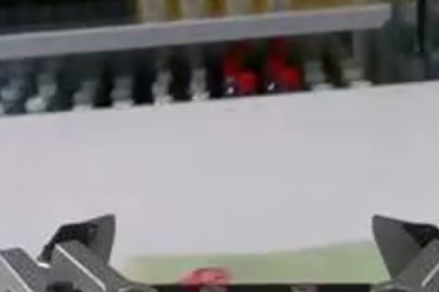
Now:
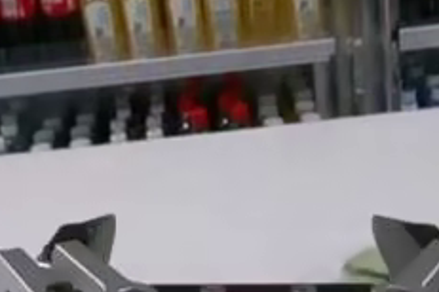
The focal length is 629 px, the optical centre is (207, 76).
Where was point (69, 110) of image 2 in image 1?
[105, 73]
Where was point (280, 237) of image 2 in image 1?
[428, 203]
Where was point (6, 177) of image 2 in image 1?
[102, 134]
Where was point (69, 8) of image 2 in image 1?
out of view
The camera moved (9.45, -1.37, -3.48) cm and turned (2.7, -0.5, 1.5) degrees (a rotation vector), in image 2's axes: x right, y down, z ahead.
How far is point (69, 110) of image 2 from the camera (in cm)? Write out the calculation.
Match in image 1: (105, 73)
Lens distortion: small
Without the rotation = (105, 73) rotated by (-2.7, 0.5, -1.5) degrees = (111, 105)
Shift in x = 111 − 69 = 42 px
Pixels from centre = 111 − 207 = -96 px
Depth = (focal length × move right − pixels from centre × move ahead) / shift = (629 × 9.45 − (-96) × (-3.48)) / 42 = (5944.05 − 334.08) / 42 = 5609.97 / 42 = 133.6 cm
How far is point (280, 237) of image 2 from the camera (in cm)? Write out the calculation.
Match in image 1: (428, 203)
Lens distortion: small
Without the rotation = (428, 203) rotated by (-2.7, 0.5, -1.5) degrees = (440, 229)
Shift in x = 440 − 280 = 160 px
Pixels from centre = 440 − 207 = 233 px
Depth = (focal length × move right − pixels from centre × move ahead) / shift = (629 × 9.45 − 233 × (-3.48)) / 160 = (5944.05 − (-810.84)) / 160 = 6754.89 / 160 = 42.2 cm
